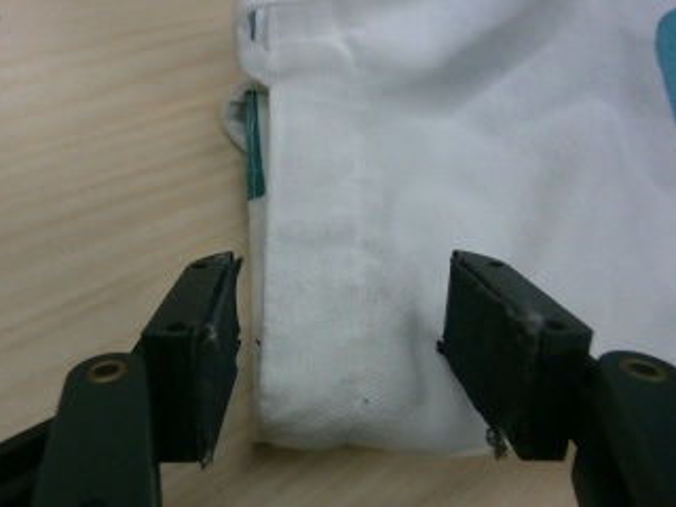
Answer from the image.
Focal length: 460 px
Q: Estimate depth: pixel (269,461). (Unit: mm)
A: 111
Q: Distance of pixel (45,186) relative to the bag at (493,159)? (Unit: mm)
A: 150
Q: how far away is the bag at (493,159) from the camera in this shot
(Unit: mm)
A: 172
Q: What's the camera-distance offset of pixel (586,94) beyond pixel (421,159)? (Unit: mm)
A: 31
Q: Determine the additional camera distance of pixel (197,77) over pixel (45,186). (Unit: mm)
A: 46
Q: How far from the camera would you say pixel (543,189) is? (Unit: mm)
A: 171
Q: Tell me how far into the scene pixel (518,184) sits, measured from the camera. (Unit: mm)
A: 170
